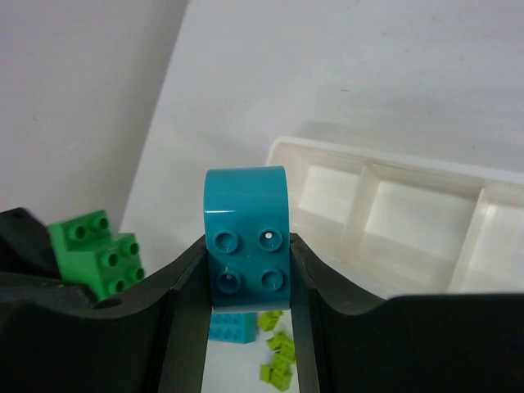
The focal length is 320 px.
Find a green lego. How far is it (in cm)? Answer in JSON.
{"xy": [95, 258], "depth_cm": 16.6}
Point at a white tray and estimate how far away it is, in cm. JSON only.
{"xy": [403, 224], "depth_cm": 27.6}
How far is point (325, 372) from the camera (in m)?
0.065
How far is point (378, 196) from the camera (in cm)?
29.3
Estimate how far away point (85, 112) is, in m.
0.589
